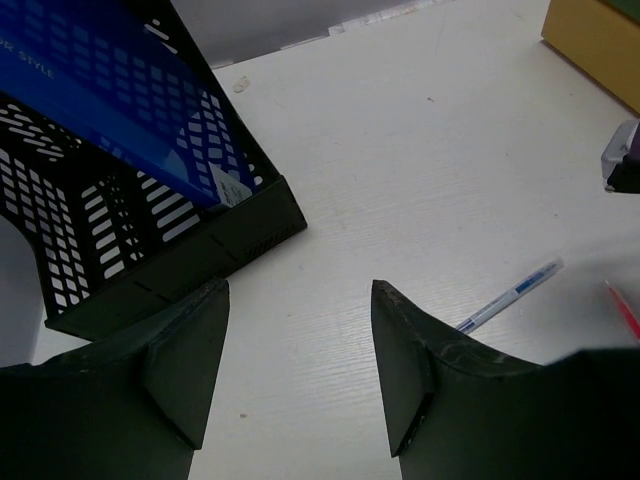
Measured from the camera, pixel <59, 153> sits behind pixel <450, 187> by 7.9 cm.
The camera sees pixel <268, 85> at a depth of 55.6 cm.
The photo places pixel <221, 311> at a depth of 13.9 cm.
